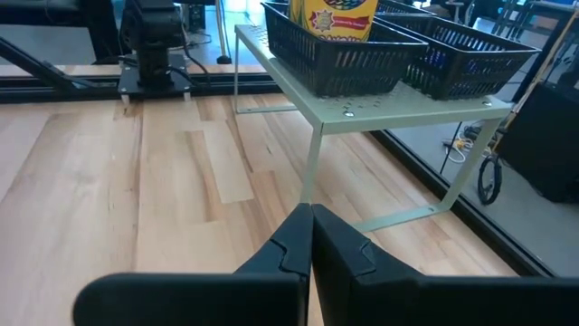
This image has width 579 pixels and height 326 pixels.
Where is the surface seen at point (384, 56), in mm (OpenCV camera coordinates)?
(84, -94, 251)

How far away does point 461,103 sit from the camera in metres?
0.297

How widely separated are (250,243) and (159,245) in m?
0.092

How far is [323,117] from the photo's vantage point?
23.9 centimetres

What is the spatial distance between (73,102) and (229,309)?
0.610 metres

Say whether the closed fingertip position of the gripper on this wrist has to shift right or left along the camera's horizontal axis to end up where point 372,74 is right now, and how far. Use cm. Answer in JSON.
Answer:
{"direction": "right", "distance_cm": 6.7}

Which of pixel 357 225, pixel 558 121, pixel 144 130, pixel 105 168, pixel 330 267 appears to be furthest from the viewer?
pixel 558 121

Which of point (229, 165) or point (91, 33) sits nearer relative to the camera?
point (229, 165)

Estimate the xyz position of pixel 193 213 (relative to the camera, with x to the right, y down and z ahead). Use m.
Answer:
(-0.109, 0.055, 0.340)

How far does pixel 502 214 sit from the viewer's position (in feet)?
5.749

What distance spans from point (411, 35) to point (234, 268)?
11.48 inches

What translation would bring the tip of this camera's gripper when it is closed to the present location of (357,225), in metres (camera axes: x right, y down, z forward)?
(0.075, 0.054, 0.245)

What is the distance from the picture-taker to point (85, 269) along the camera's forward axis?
0.269 m

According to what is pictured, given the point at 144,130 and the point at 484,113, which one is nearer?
the point at 484,113

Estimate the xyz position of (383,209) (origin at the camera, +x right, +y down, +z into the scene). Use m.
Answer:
(0.126, 0.057, 0.383)

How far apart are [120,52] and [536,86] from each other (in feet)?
8.096

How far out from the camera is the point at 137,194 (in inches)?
13.90

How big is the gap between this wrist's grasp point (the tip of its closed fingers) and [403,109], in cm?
20.3

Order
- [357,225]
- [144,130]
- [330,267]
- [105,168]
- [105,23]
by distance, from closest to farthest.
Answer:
1. [330,267]
2. [357,225]
3. [105,168]
4. [144,130]
5. [105,23]

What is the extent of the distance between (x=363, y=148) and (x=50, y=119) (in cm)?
50.7

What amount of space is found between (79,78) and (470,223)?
66.4 centimetres

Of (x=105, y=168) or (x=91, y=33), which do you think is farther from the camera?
(x=91, y=33)

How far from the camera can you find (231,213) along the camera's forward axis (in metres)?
0.347

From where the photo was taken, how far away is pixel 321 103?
26.0 centimetres

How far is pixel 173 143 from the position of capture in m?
0.446

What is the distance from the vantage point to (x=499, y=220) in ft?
5.590

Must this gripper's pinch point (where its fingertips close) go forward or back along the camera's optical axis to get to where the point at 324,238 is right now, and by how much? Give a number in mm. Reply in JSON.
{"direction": "back", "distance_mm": 28}
